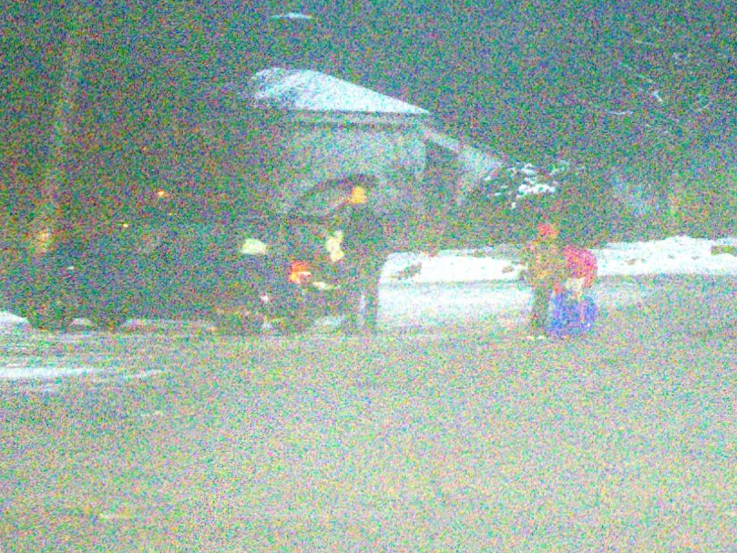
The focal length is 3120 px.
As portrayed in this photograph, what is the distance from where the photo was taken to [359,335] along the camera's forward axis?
35.6 meters

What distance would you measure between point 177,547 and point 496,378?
1522cm

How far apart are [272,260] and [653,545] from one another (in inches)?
908

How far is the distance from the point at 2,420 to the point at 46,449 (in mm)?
2892

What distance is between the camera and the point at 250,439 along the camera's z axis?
20335 millimetres

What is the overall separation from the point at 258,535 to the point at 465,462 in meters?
4.70

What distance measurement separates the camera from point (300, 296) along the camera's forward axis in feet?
120

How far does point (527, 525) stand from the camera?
14662 mm

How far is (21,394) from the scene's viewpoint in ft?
83.6

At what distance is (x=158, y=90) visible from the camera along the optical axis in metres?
42.7

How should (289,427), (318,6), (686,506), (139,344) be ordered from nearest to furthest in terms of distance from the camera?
(686,506) < (289,427) < (139,344) < (318,6)

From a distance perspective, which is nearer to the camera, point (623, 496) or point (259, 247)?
point (623, 496)

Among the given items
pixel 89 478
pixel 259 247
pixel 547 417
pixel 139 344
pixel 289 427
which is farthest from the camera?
pixel 259 247

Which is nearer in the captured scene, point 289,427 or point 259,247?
point 289,427

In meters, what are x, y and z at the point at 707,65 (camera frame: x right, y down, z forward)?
(7.49, -4.65, 68.78)

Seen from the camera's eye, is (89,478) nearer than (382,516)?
No

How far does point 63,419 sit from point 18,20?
862 inches

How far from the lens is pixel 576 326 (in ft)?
117

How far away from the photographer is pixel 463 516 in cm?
1501

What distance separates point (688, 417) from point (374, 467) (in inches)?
206

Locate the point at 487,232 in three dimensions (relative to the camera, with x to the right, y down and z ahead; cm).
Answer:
(237, -87, 6192)

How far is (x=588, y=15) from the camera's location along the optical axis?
68.8 metres

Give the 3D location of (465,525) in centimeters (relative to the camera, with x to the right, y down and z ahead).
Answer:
(46, 115, 1458)
